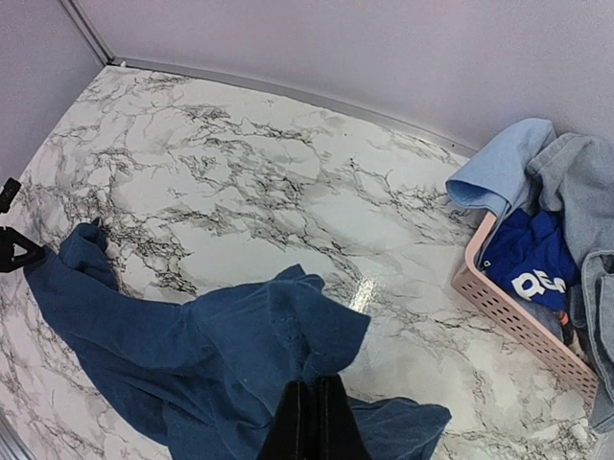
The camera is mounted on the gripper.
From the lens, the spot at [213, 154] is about 47 centimeters away.
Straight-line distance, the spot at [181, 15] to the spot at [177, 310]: 46 centimeters.
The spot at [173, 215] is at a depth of 43 centimeters.
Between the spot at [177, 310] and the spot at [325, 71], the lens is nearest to the spot at [177, 310].
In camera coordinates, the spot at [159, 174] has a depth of 47 centimeters.
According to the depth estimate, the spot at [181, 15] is 45 centimeters from the camera.
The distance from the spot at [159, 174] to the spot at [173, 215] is 8 centimeters.
